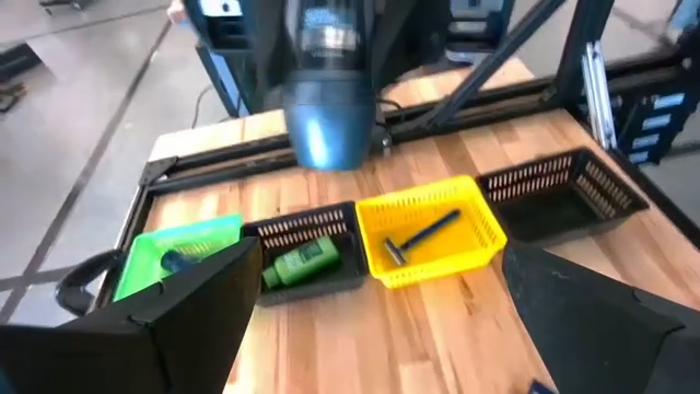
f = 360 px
Calculate the distance from the green mini bottle at (300, 263) to the yellow bin at (395, 213).
14.0 cm.

I'm wondering whether the yellow bin is less wide than 6 cm.
No.

Estimate the physical length of the yellow bin from the picture.
16.1 cm.

